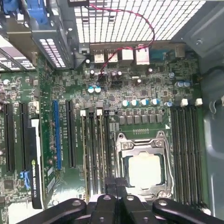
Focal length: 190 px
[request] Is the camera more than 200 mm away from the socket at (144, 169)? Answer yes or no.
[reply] Yes
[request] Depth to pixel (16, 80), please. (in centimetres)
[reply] 24.5 cm
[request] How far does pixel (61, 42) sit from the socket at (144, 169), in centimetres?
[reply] 18.5 cm
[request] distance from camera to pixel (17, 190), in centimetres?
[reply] 23.7 cm
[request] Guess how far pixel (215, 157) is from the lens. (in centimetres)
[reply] 25.1 cm
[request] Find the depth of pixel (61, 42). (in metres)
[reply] 0.170 m
